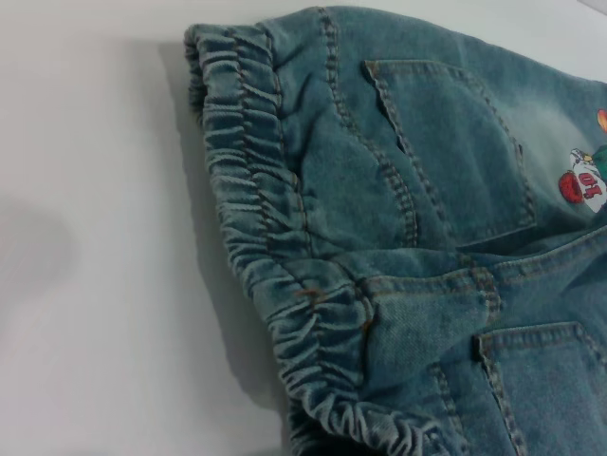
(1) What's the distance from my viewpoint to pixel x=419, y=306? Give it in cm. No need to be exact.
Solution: Looks like 23 centimetres.
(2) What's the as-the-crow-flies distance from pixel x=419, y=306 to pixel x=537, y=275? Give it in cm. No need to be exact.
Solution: The distance is about 8 centimetres.
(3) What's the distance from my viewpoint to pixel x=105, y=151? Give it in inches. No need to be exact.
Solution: Estimated at 9 inches.
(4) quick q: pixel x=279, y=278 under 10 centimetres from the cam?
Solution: No
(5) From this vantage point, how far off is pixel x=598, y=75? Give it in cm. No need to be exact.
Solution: Maybe 58 centimetres.
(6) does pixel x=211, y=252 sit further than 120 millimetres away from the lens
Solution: Yes
